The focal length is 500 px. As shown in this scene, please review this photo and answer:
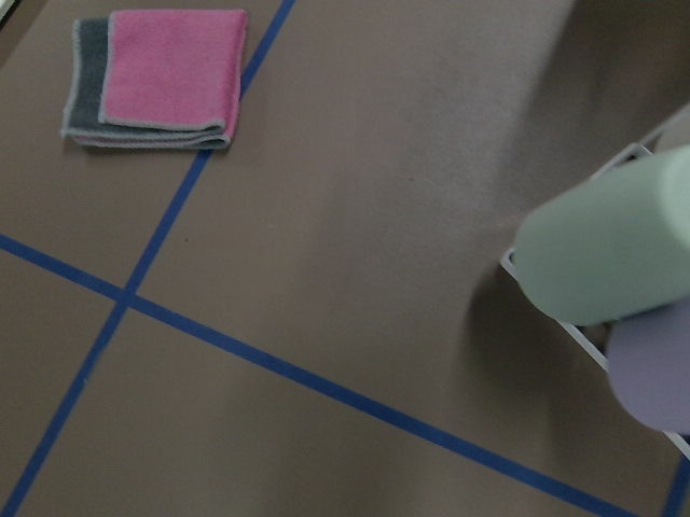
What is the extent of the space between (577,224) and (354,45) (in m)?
0.246

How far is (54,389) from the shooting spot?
0.352 meters

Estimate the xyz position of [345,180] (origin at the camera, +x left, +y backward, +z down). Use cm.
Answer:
(0.0, -37.6, -5.8)

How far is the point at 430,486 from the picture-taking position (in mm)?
329

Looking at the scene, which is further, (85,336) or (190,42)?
(190,42)

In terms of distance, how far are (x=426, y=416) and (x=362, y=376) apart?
5.0 cm

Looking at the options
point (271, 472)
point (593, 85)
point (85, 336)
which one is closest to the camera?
point (271, 472)

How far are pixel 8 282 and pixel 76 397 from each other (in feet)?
0.339

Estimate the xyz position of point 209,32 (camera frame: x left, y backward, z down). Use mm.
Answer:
(107, -394, -178)

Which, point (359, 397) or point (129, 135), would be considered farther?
point (129, 135)

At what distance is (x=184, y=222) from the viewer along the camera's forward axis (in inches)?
14.75

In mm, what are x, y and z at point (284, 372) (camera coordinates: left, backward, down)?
(43, -348, 81)

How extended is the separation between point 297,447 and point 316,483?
26mm

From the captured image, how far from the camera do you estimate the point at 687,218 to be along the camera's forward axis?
0.647ft

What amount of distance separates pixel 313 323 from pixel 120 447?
0.516 ft

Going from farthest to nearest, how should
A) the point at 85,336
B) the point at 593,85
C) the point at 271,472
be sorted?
1. the point at 593,85
2. the point at 85,336
3. the point at 271,472

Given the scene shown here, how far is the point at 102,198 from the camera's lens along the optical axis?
382 mm

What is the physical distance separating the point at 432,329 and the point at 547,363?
81 millimetres

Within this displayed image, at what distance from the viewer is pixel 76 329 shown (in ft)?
1.184

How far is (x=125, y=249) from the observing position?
37.2 cm

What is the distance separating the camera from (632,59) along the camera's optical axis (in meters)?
0.386

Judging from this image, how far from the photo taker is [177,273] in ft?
1.203
